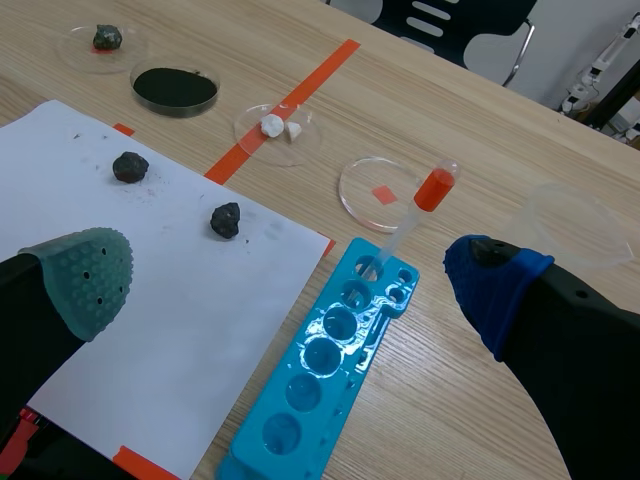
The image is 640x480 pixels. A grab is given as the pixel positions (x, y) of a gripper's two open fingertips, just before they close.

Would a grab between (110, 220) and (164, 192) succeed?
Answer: No

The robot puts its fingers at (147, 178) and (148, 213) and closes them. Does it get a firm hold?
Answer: No

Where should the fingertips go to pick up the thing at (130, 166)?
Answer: [[105, 183], [159, 161]]

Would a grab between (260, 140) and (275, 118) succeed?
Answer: Yes

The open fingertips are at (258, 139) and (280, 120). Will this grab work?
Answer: Yes

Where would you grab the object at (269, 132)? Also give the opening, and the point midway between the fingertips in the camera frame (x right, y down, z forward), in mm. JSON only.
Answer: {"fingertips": [[269, 109], [271, 151]], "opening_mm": 63, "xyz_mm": [-57, -111, 400]}

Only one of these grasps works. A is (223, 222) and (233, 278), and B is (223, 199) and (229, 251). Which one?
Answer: B

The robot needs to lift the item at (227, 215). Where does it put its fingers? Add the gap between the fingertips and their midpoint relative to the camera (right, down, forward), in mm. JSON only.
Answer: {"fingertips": [[199, 220], [252, 225]], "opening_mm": 44, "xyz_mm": [-84, -12, 327]}

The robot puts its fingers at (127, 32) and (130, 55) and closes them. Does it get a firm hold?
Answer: No

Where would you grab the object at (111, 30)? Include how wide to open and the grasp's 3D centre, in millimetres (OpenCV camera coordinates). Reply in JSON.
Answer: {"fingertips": [[89, 43], [128, 43]], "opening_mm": 39, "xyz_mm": [-237, -212, 421]}

